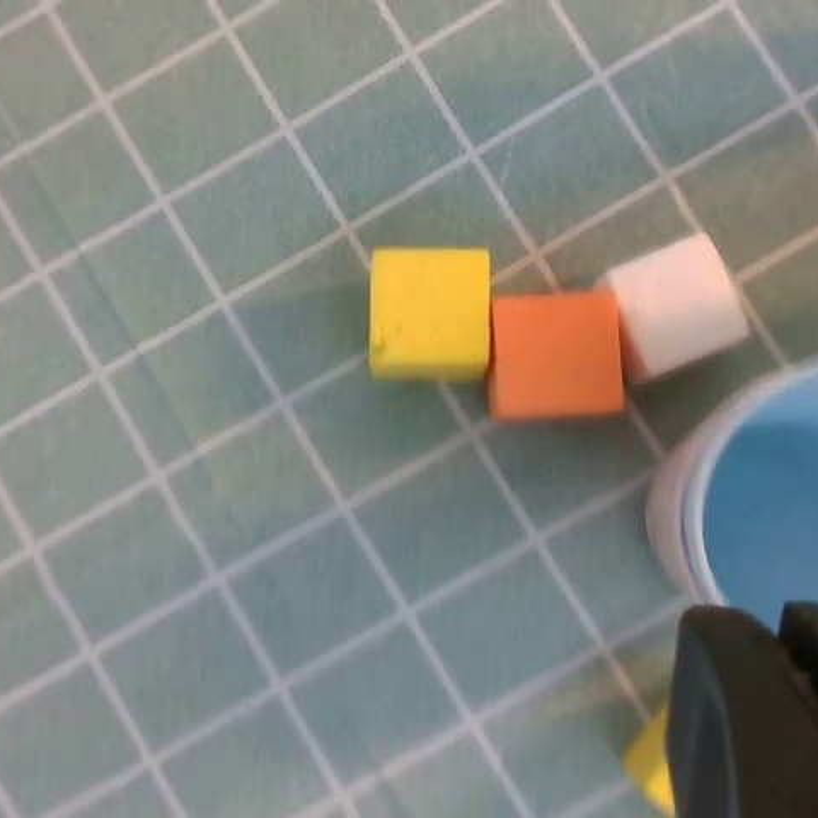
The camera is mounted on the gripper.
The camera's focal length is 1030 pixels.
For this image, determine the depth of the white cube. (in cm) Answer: about 30.9 centimetres
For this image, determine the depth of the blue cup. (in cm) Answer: about 31.3 centimetres
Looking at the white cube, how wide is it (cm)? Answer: about 3.5 centimetres
